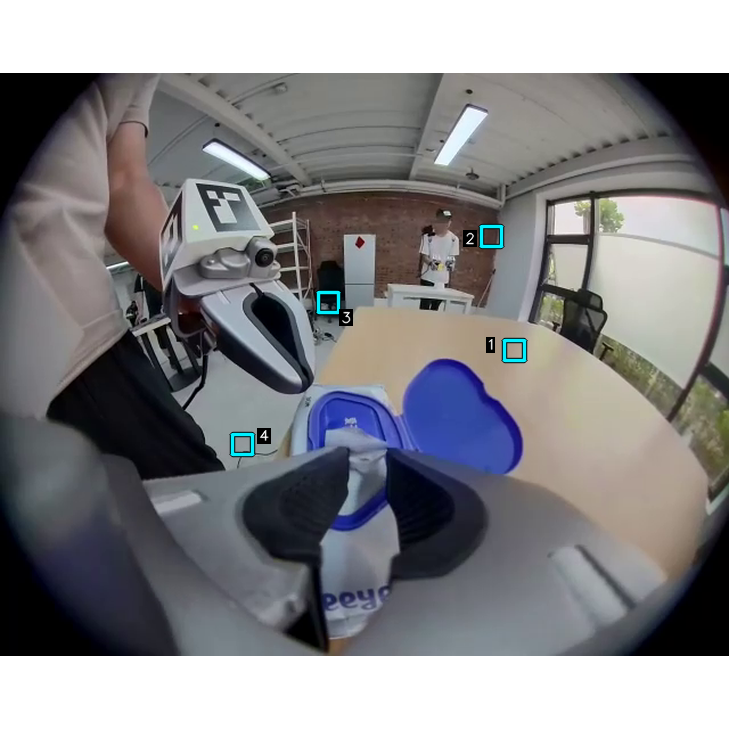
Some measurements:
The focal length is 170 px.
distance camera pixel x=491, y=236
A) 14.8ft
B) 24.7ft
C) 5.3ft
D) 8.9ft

D) 8.9ft

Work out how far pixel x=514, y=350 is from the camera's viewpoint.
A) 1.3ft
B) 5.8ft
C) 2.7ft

A) 1.3ft

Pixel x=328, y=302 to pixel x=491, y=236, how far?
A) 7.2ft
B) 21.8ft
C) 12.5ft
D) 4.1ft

C) 12.5ft

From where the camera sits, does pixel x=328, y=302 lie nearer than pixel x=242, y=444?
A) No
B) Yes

A) No

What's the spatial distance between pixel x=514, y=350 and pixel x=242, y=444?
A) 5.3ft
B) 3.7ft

A) 5.3ft

